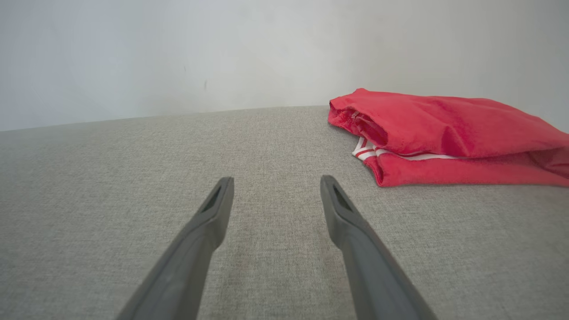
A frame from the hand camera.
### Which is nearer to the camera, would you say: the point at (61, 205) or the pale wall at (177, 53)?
Going with the point at (61, 205).

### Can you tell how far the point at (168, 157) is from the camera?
I'd say 212 millimetres.

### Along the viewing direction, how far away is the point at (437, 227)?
Somewhere near 141 millimetres.

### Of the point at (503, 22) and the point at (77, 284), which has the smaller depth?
It's the point at (77, 284).

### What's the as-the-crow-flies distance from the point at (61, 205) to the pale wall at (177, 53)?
roughly 365 millimetres

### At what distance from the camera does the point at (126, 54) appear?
Estimated at 416 millimetres.

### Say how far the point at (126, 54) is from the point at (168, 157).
It's about 359 millimetres.

